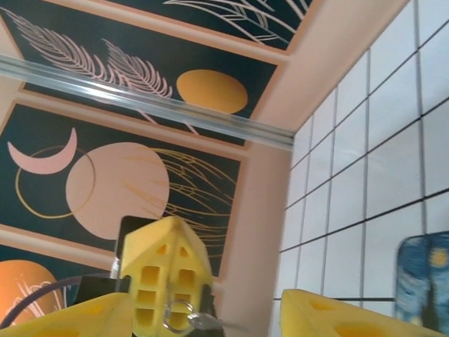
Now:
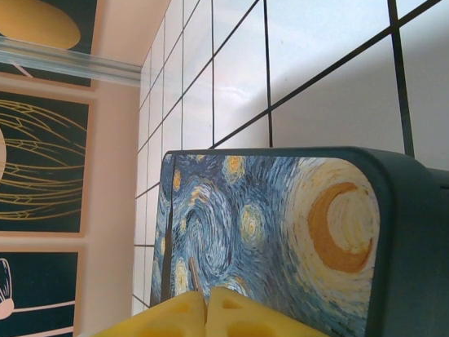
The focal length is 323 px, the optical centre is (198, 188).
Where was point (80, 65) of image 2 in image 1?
[238, 127]
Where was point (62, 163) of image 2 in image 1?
[211, 210]
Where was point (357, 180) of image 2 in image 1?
out of view
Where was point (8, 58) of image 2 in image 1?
[183, 118]
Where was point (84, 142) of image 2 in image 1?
[232, 194]
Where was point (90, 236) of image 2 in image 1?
[227, 283]
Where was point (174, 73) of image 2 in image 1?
[352, 135]
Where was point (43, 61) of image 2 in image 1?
[209, 122]
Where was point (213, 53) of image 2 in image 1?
[420, 115]
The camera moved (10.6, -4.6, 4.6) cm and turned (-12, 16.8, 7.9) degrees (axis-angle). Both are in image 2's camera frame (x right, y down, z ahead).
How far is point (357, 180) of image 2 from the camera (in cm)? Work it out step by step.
In image 1: out of view, so can't triangulate
Depth ≈ 6.6 cm
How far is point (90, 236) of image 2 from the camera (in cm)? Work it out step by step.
In image 1: (227, 283)
Lens distortion: small
Corrected for the turn = (227, 283) rotated by (12, -16.8, -7.9) degrees = (140, 215)
Shift in x = 140 - 90 = 50 px
Pixels from centre = 140 - 198 = -58 px
Depth = (focal length * move right - pixels from centre * move ahead) / shift = (323 * 10.6 - (-58) * 4.6) / 50 = (3423.8 - (-266.8)) / 50 = 3690.6 / 50 = 73.8 cm
